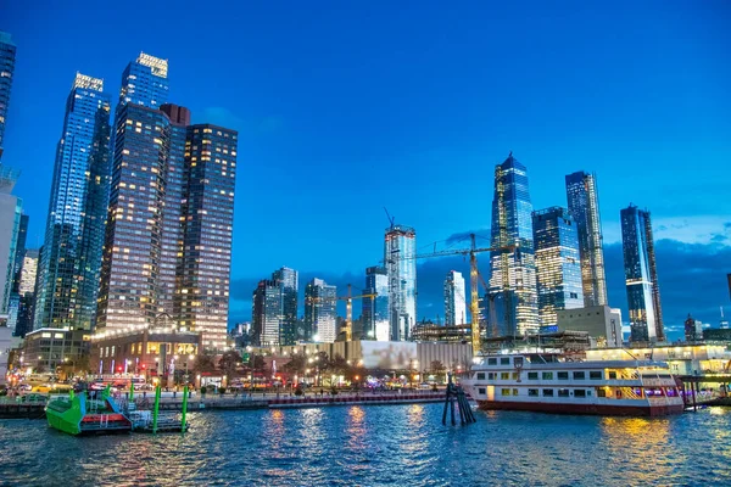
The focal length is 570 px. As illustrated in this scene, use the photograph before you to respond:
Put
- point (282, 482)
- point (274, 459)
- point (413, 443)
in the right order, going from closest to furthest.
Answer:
1. point (282, 482)
2. point (274, 459)
3. point (413, 443)

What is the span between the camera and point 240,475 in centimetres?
4959

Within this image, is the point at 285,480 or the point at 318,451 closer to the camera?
the point at 285,480

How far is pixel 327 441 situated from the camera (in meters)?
69.8

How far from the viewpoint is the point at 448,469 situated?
174 feet

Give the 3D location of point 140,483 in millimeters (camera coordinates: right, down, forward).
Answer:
(-17934, 19197, 45750)

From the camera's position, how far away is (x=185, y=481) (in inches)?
1844

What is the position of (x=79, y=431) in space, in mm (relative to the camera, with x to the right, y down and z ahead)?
(-34128, 22486, 68500)

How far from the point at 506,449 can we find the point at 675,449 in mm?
18195

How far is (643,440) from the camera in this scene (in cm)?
6850

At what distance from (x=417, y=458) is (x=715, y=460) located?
2902 cm

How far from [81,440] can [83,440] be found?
0.85 feet

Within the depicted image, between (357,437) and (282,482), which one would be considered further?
(357,437)

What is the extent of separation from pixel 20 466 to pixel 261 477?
71.8ft

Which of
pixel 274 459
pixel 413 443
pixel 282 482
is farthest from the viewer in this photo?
pixel 413 443

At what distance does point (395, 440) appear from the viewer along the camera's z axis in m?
70.9

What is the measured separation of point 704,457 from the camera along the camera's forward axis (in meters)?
57.8

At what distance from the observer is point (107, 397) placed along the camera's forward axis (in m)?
73.9

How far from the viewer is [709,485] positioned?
46438mm

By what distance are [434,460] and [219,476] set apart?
829 inches

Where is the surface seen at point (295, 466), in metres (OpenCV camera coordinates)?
(-6.57, 20.97, 53.78)

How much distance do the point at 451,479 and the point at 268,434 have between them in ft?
111

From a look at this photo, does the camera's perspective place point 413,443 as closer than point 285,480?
No
